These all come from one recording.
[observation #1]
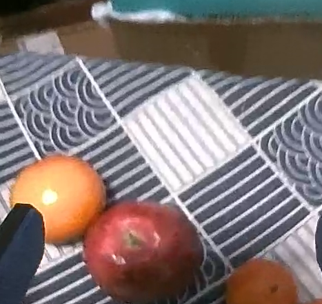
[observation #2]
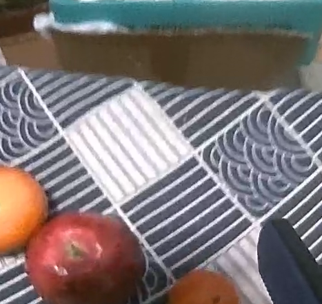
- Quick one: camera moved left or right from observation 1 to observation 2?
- Right
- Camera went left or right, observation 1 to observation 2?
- Right
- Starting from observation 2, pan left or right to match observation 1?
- Left
